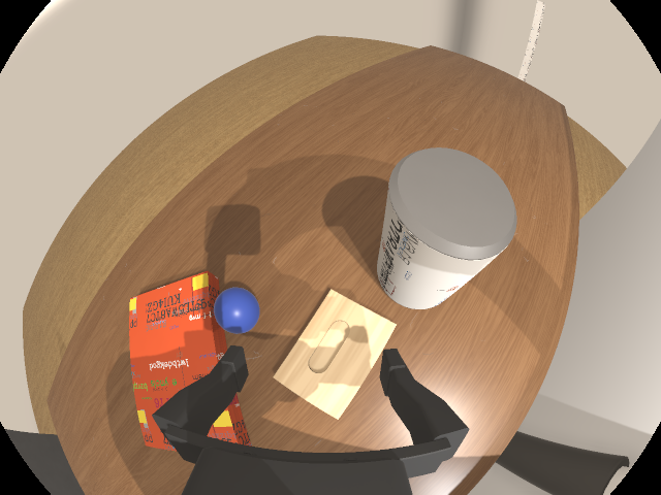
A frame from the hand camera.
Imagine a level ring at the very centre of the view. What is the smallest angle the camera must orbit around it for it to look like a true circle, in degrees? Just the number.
28
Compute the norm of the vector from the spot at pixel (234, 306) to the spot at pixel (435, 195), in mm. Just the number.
154
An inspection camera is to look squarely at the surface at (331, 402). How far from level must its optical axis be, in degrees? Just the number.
90
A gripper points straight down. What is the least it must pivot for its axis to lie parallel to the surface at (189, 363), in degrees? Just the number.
90
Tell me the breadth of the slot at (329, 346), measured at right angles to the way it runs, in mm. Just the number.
16
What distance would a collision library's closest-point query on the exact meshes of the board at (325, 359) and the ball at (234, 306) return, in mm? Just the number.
36
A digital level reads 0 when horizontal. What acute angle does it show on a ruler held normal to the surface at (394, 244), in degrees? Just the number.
0
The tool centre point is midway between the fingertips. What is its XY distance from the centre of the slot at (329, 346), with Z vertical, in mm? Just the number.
15
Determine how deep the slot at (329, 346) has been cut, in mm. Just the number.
4
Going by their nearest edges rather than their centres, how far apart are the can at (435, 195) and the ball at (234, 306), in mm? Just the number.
103
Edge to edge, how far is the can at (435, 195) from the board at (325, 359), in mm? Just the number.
17
